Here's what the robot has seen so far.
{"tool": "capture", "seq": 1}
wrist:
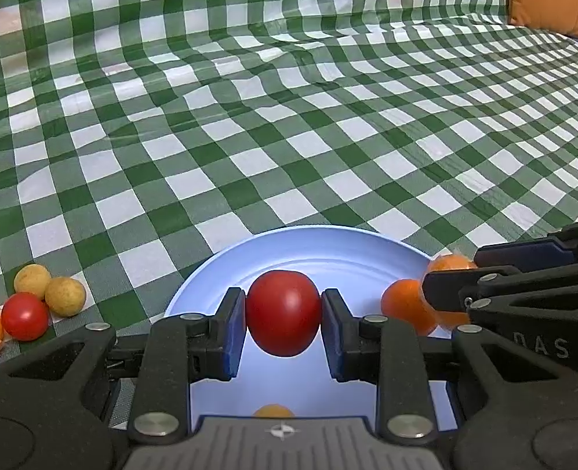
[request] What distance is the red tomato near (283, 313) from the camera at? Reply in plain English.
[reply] Depth: 145 millimetres.
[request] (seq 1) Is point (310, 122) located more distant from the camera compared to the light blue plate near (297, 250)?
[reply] Yep.
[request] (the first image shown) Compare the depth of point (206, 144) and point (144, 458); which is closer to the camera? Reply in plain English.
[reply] It's point (144, 458).
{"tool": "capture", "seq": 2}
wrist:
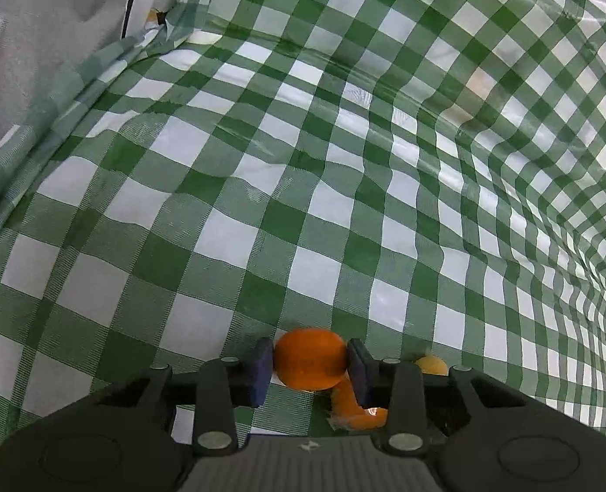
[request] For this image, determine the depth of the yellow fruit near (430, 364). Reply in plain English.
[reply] The camera is 201 millimetres from the yellow fruit near (430, 364).
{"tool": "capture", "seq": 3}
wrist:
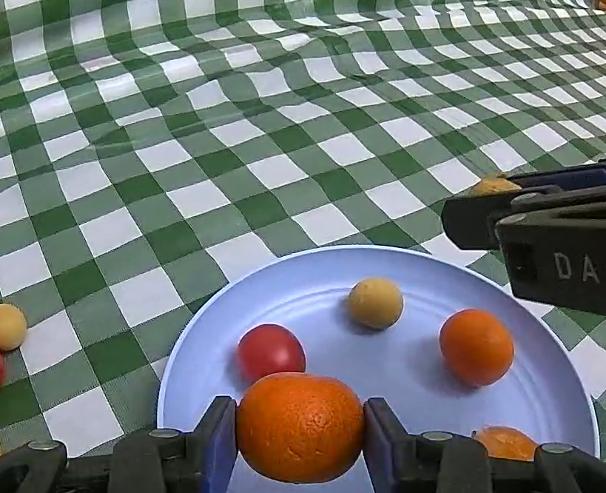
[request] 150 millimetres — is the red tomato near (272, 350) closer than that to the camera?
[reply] Nope.
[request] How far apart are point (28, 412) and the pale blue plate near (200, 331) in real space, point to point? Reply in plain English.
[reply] Approximately 96 millimetres.
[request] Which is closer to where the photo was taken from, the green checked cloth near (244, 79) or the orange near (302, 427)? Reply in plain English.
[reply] Going with the orange.
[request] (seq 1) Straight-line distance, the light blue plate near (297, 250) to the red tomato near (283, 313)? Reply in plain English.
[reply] The distance is about 148 millimetres.
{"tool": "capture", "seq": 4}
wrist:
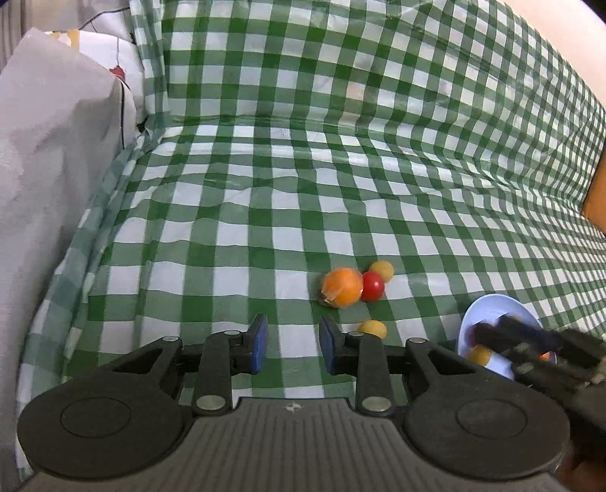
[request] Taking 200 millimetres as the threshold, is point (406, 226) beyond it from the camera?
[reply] Yep.
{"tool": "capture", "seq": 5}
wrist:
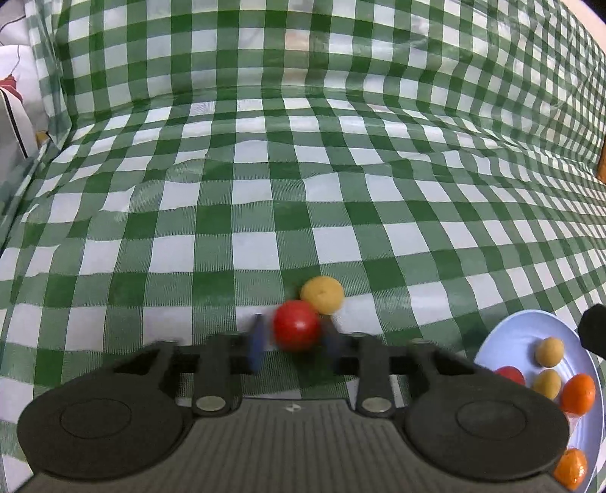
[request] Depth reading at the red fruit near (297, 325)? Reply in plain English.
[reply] It's about 150 millimetres away.
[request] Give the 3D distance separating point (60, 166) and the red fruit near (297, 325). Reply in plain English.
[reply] My estimate is 330 millimetres.
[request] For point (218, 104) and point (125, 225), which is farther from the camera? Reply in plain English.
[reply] The more distant is point (218, 104).
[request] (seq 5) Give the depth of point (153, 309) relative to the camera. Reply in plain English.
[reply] The camera is 164 millimetres from point (153, 309).
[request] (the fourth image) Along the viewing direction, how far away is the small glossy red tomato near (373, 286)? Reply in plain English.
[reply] I'd estimate 273 millimetres.
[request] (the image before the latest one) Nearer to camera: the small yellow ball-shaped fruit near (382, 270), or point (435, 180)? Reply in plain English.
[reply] Closer: the small yellow ball-shaped fruit near (382, 270)
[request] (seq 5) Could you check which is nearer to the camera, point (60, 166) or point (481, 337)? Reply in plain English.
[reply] Point (481, 337) is the nearer one.
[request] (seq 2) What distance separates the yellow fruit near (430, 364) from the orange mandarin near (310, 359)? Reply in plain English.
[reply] Roughly 110 millimetres in a straight line.
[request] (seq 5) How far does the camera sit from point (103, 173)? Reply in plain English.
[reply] I'd estimate 226 millimetres.
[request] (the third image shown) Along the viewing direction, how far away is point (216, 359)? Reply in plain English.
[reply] Somewhere near 255 millimetres.
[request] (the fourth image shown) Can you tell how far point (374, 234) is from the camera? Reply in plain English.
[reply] Maybe 342 millimetres.
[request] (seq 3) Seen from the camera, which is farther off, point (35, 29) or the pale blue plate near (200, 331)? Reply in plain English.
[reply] I think point (35, 29).
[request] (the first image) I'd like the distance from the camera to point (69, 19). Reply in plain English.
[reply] It's about 415 millimetres away.
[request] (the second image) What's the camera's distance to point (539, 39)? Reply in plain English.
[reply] It's 245 millimetres away.
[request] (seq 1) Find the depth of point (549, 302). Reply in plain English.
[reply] Estimated at 106 millimetres.
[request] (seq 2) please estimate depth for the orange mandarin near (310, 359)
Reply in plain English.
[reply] It's roughly 138 millimetres from the lens.
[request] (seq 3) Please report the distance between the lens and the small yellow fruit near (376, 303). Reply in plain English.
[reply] It's 277 millimetres away.
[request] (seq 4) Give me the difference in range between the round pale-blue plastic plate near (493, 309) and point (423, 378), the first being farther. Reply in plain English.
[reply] Approximately 218 millimetres.
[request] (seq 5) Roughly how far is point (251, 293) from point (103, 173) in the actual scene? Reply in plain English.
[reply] approx 199 millimetres
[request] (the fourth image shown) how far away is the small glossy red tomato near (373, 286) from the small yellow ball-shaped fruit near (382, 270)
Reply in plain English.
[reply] Around 29 millimetres.
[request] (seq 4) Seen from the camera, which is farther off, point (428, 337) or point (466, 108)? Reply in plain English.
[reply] My answer is point (466, 108).
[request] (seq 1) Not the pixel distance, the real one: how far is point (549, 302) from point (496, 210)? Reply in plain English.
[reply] Best guess: 287 millimetres.
